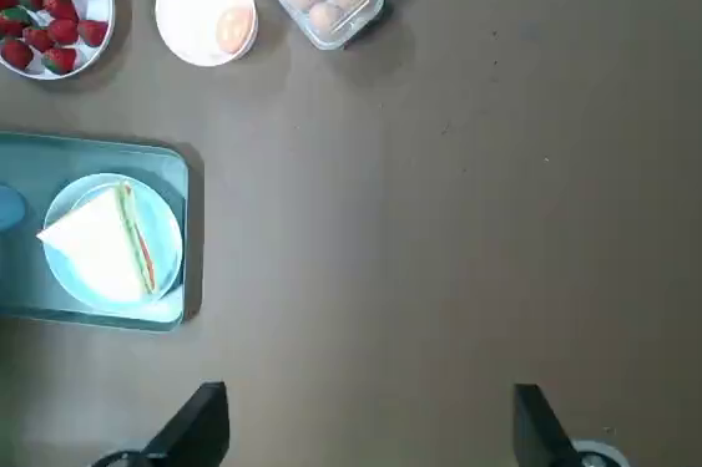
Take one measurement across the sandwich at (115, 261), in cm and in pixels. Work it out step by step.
True size ≈ 13.5 cm
Opposite edges: (81, 207), (140, 300)
Size in the image = sqrt((140 - 81)^2 + (300 - 207)^2) = 110 px
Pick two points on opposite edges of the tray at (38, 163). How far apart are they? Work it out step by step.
True size ≈ 25.3 cm
Opposite edges: (82, 322), (100, 140)
Size in the image = sqrt((100 - 82)^2 + (322 - 140)^2) = 183 px
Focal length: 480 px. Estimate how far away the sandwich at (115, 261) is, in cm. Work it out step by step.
Distance from the camera = focal length * true size / size in the image = 480 * 13.5 / 110 = 58.9 cm
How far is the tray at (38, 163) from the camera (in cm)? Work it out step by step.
Distance from the camera = focal length * true size / size in the image = 480 * 25.3 / 183 = 66.4 cm
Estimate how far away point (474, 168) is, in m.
0.615
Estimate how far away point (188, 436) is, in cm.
11.2
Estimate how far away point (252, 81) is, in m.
0.610
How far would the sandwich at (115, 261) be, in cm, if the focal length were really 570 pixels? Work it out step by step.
Distance from the camera = focal length * true size / size in the image = 570 * 13.5 / 110 = 70.0 cm
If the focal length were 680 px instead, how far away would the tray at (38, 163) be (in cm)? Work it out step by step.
Distance from the camera = focal length * true size / size in the image = 680 * 25.3 / 183 = 94.0 cm
